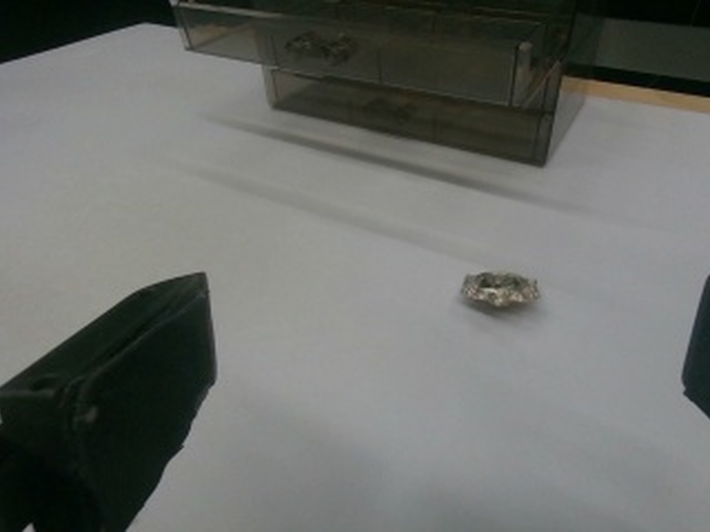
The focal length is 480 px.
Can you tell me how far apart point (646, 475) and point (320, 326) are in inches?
5.46

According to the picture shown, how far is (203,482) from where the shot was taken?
170mm

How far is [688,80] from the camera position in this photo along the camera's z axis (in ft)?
4.898

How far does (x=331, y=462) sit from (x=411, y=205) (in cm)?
16.5

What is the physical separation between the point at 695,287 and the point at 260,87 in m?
0.389

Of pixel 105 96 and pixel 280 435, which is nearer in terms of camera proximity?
pixel 280 435

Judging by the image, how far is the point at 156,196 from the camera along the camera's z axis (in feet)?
1.045

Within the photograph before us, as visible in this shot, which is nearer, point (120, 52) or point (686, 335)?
point (686, 335)

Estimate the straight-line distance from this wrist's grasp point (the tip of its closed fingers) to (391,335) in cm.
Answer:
10.5

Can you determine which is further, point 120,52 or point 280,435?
point 120,52

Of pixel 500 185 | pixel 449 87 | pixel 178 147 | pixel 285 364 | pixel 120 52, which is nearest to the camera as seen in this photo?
pixel 285 364

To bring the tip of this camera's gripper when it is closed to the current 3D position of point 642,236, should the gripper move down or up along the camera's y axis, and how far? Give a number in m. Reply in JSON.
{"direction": "up", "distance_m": 0.023}

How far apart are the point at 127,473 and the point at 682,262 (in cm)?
25.9

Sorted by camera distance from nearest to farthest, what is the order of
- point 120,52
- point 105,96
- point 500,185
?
point 500,185 < point 105,96 < point 120,52

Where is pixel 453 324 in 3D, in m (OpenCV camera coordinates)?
(0.045, 0.026, 0.214)

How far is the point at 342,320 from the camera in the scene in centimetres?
22.2

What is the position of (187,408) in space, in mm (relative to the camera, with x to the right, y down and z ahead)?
(-27, 23, 80)

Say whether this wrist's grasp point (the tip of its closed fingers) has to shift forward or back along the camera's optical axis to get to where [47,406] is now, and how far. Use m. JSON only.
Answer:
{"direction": "back", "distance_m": 0.055}

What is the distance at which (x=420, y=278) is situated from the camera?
0.787 ft

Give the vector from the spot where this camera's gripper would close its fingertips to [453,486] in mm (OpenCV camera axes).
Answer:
(14, 68, 49)

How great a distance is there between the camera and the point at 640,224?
0.259 metres

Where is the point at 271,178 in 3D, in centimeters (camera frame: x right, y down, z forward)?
(-5.4, -5.8, 32.6)

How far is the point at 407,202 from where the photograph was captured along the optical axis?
11.53 inches

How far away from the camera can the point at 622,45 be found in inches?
60.84

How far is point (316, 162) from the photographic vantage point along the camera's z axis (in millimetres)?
338

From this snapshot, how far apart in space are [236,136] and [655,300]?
0.307 metres

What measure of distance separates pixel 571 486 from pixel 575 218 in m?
0.161
